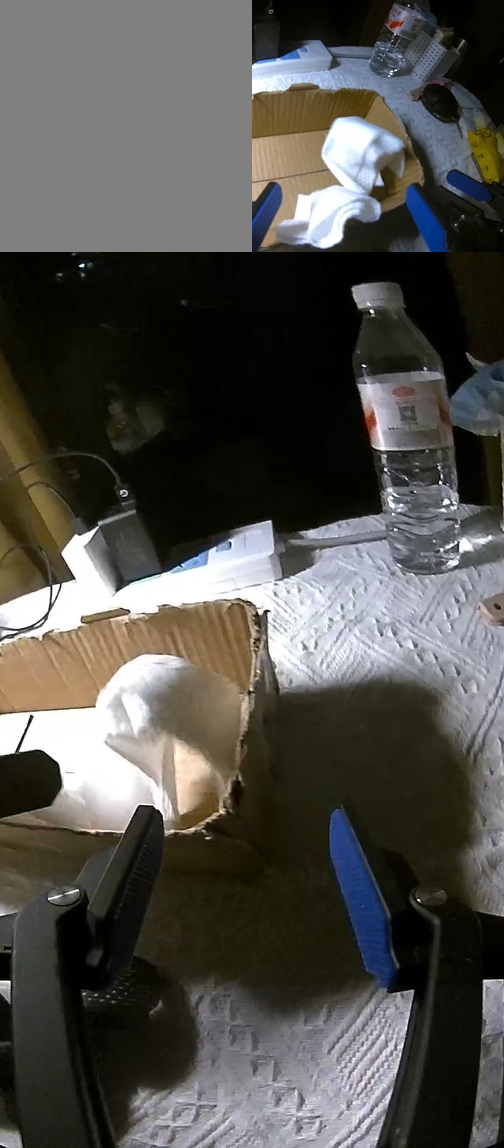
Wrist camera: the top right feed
Relative to the camera, the surface at 459,148 sits at a depth of 35.4 cm.
The surface at 338,234 and the surface at 399,199 differ in depth, and the closer of them is the surface at 338,234.
The Euclidean distance from the surface at 448,55 to the white cloth located at 349,180 measures 36.7 cm.
